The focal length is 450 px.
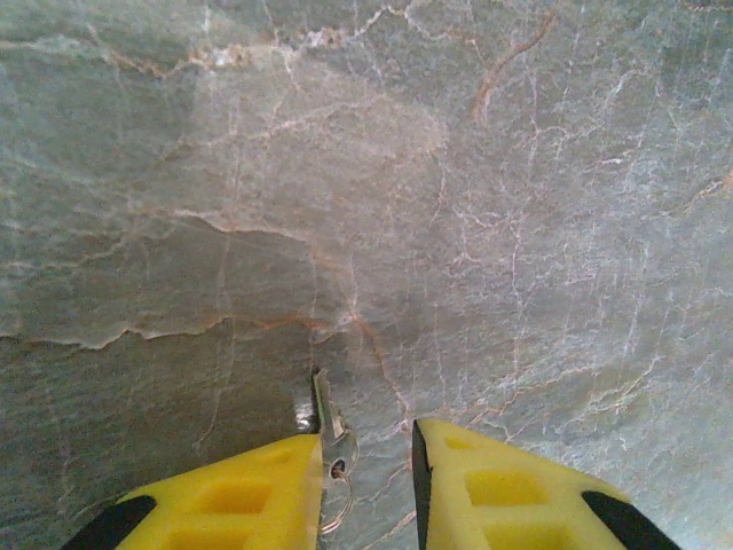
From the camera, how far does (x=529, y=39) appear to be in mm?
97

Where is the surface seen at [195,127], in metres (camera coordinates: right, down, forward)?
(-0.026, -0.023, 0.070)

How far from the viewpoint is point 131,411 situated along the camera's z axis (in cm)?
7.9

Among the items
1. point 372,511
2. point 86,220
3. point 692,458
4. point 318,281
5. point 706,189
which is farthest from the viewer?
point 692,458

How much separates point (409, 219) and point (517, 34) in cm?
4.5

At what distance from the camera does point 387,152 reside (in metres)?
0.088

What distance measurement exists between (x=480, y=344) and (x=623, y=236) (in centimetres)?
6.0

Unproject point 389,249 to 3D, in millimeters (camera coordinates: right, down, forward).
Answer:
(6, -6, 96)

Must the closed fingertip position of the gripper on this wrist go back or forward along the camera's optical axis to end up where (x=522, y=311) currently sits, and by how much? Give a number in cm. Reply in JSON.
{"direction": "forward", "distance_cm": 3.0}

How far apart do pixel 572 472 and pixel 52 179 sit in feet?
0.287

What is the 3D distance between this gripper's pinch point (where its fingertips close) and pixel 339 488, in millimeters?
26

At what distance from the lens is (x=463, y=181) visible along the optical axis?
100mm

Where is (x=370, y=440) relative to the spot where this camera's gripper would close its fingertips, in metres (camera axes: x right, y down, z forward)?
(0.001, 0.006, 0.017)

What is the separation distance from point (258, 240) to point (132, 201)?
0.021m

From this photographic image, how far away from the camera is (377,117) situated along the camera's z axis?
85mm

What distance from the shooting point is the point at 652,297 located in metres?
0.156

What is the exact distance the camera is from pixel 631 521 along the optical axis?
5.5 cm

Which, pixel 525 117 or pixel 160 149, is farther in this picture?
pixel 525 117

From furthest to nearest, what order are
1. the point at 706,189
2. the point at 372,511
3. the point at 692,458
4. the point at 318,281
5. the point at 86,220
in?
the point at 692,458
the point at 706,189
the point at 372,511
the point at 318,281
the point at 86,220

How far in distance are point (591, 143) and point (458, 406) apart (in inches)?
3.06

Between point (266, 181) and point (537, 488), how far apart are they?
6.5 centimetres

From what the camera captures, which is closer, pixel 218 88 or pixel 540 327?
pixel 218 88

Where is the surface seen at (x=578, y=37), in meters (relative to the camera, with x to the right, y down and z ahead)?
(0.050, -0.055, 0.103)

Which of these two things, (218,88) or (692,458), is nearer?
(218,88)

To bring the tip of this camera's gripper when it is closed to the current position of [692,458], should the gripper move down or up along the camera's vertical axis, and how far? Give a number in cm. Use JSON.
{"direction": "down", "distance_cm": 5.8}

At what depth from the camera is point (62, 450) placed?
0.249ft

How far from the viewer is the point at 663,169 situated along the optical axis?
0.136 metres
